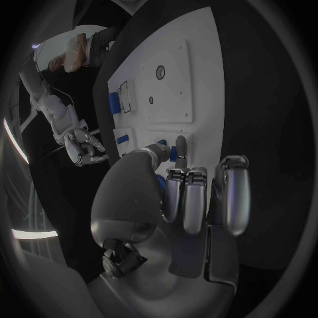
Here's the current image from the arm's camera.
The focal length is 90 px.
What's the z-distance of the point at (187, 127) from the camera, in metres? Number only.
0.150
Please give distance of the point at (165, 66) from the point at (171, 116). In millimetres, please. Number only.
75
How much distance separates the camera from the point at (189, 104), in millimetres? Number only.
126
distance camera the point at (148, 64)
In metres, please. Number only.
0.141
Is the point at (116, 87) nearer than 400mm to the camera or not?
Yep
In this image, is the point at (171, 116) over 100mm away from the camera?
Yep
